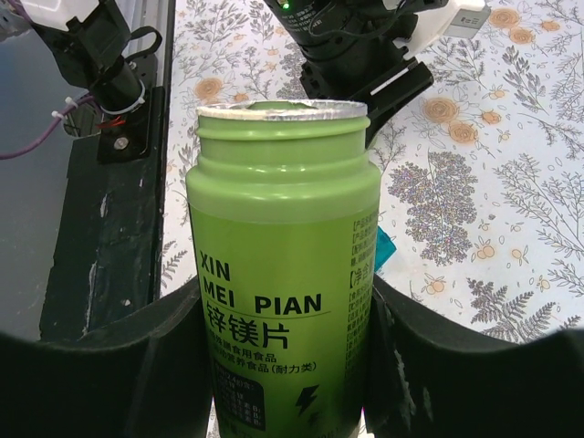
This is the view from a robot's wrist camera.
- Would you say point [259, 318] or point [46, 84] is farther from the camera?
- point [46, 84]
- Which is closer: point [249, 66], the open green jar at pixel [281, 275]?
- the open green jar at pixel [281, 275]
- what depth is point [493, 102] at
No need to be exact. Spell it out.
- forty-one centimetres
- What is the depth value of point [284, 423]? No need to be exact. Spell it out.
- nine centimetres
